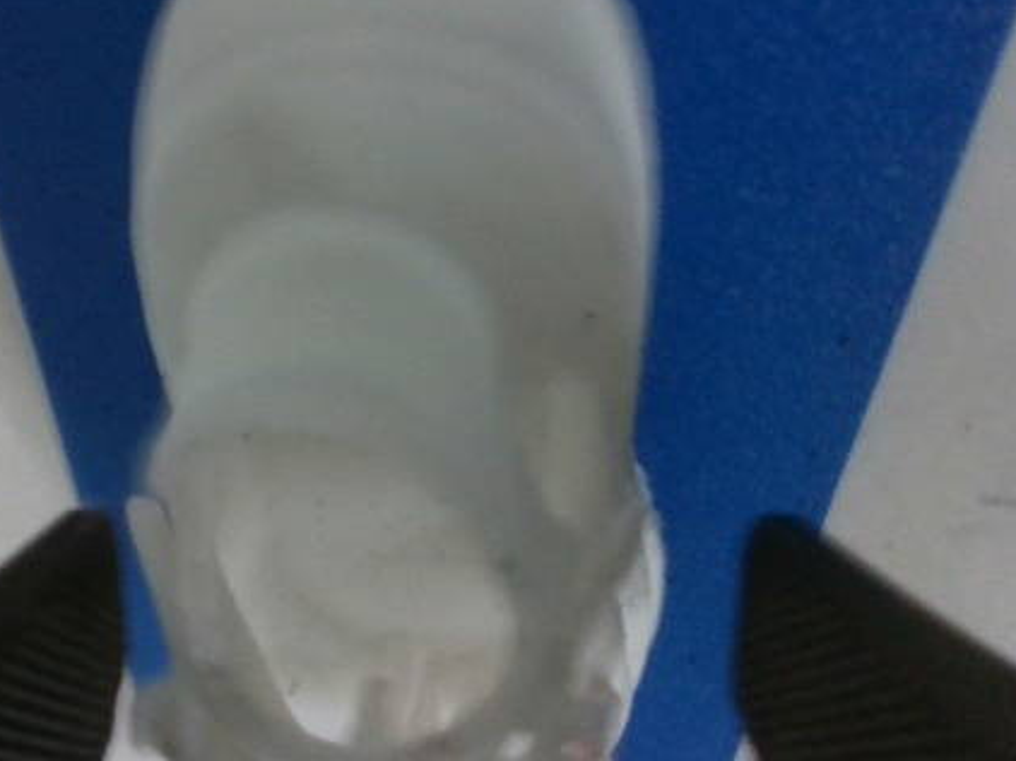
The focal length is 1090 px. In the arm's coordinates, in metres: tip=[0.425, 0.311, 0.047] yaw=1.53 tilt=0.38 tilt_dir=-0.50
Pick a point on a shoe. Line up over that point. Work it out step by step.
Shoe: at (393, 352)
Where the gripper would land: (447, 506)
Gap right in the image ≈ -0.009 m
Gap up in the image ≈ 0.014 m
Image right, in the arm's axes = (cos(yaw), sin(yaw)) = (cos(1.53), sin(1.53)) = (0.041, 0.999)
Image up, in the arm's axes = (-sin(yaw), cos(yaw)) = (-0.999, 0.041)
Move = gap right × image right + gap up × image up = -0.009 × (0.041, 0.999) + 0.014 × (-0.999, 0.041) = (-0.014, -0.008) m
Goal = tip + move = (0.425, 0.311) + (-0.014, -0.008) = (0.411, 0.303) m
Distance to move = √((-0.014)² + (-0.008)²) = 0.016 m
Lined up before moving (within 0.02 m)? 0.016 < 0.02, so yes
